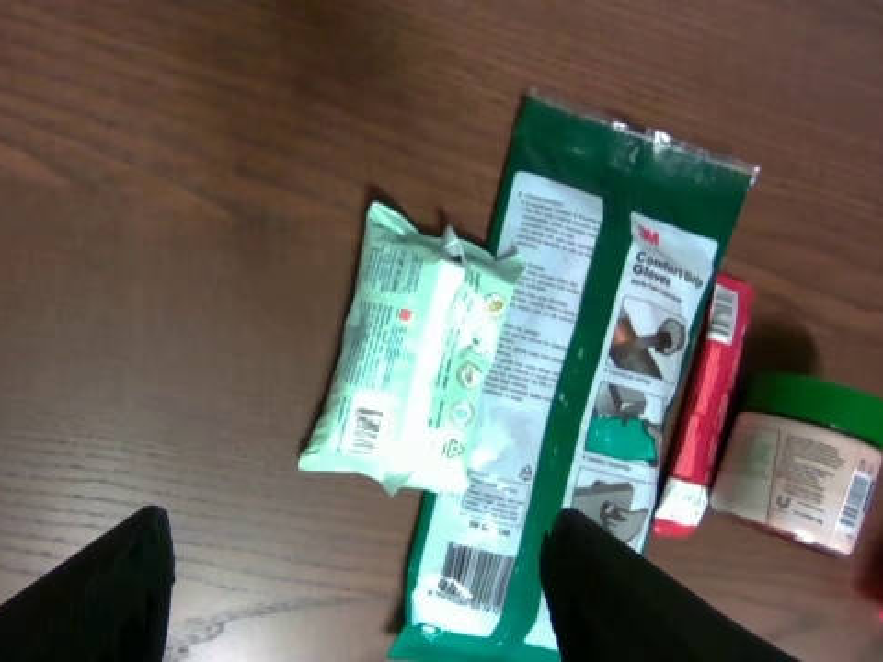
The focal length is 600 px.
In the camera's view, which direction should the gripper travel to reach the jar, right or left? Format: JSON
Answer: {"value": "right"}
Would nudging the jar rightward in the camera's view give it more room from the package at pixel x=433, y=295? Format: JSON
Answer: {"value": "yes"}
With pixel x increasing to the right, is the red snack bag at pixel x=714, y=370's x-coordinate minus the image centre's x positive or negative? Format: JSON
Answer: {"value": "positive"}
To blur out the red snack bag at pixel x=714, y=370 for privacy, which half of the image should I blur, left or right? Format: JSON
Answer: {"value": "right"}
